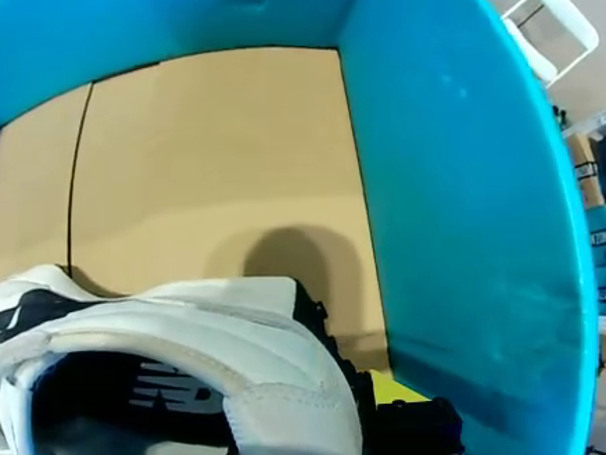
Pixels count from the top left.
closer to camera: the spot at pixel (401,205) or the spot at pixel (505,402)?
The spot at pixel (505,402) is closer to the camera.

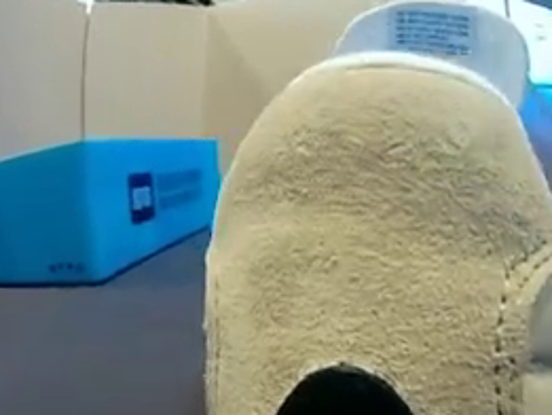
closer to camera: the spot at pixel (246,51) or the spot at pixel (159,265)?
The spot at pixel (159,265) is closer to the camera.

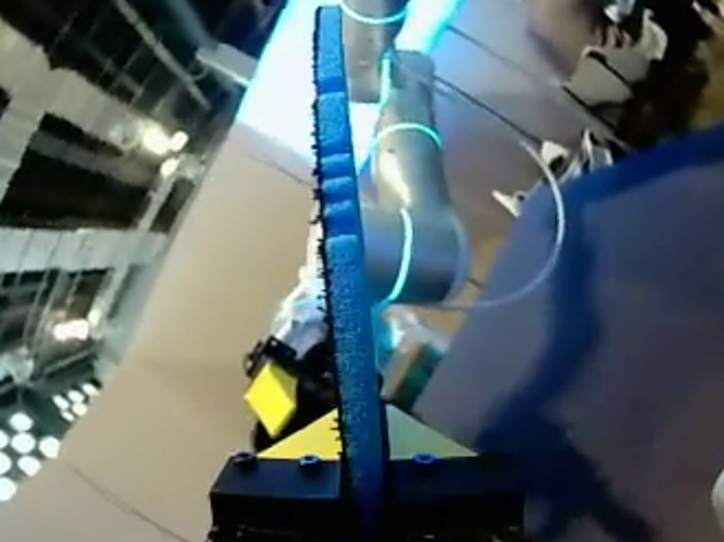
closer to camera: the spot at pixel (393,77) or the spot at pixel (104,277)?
The spot at pixel (393,77) is closer to the camera.

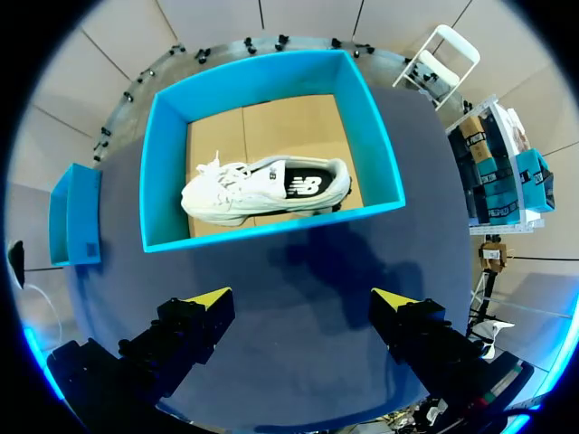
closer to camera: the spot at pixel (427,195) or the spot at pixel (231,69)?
The spot at pixel (231,69) is closer to the camera.

